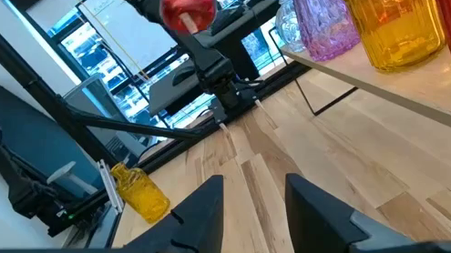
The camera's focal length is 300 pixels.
Q: State the up/down offset of the tall pink-purple vase at (x=329, y=35) from the gripper's pointing line in the gripper's frame. Measure in inches. Roughly is fine.
A: Target offset 2 inches up.
Q: Where does the tall pink-purple vase at (x=329, y=35) sit, left or right, with respect to the gripper?
A: The tall pink-purple vase at (x=329, y=35)? right.
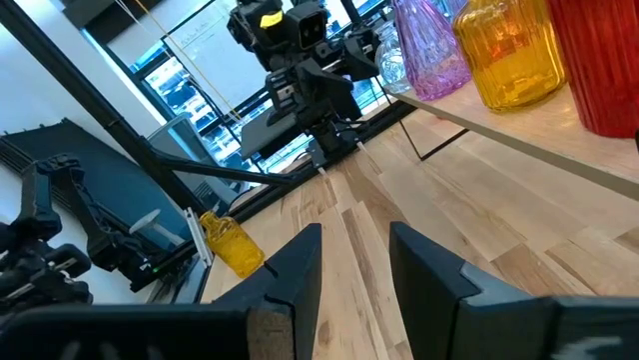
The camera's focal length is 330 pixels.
Q: State the up/down offset of the red vase at (x=595, y=24) from the gripper's pointing line in the gripper's frame. Measure in inches. Roughly is fine.
A: Target offset 3 inches up.
Q: Where does the tall pink-purple vase at (x=437, y=73) sit, left or right, with respect to the gripper?
A: The tall pink-purple vase at (x=437, y=73)? right.
